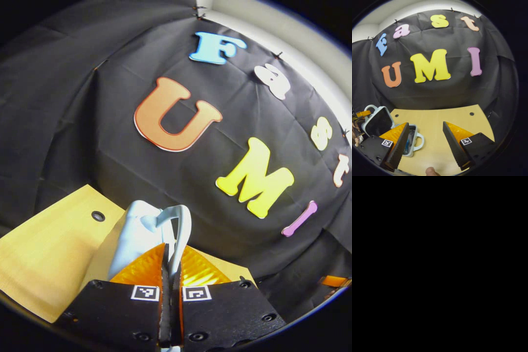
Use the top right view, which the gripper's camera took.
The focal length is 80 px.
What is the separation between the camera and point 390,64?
0.770 m

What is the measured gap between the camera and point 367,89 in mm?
813

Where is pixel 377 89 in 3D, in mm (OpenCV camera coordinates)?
(-956, 28, 918)

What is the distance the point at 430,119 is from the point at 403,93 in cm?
48.1

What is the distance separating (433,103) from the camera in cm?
85.1

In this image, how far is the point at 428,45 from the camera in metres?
0.655

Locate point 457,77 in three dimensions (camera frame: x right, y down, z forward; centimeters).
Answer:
(17.0, -10.8, 71.7)

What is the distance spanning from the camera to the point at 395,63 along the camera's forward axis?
29.77 inches

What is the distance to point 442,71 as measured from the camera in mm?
718

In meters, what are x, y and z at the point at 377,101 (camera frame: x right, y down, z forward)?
(-1.051, 0.264, 0.972)

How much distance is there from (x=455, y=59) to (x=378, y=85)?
3.590 ft

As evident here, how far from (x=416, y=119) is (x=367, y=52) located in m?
1.428

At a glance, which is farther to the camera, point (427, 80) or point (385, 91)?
point (385, 91)

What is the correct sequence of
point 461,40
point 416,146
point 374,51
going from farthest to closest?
point 374,51
point 461,40
point 416,146

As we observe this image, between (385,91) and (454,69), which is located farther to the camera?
(385,91)

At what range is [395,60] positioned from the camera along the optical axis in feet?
2.460

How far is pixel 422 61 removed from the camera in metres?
0.702

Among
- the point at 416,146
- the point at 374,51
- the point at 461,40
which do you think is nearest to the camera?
the point at 416,146

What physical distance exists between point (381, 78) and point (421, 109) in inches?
29.45

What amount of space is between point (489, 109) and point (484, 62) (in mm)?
669

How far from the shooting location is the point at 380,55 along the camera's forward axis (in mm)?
747

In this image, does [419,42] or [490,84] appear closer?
[419,42]

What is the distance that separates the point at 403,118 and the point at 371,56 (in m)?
1.157
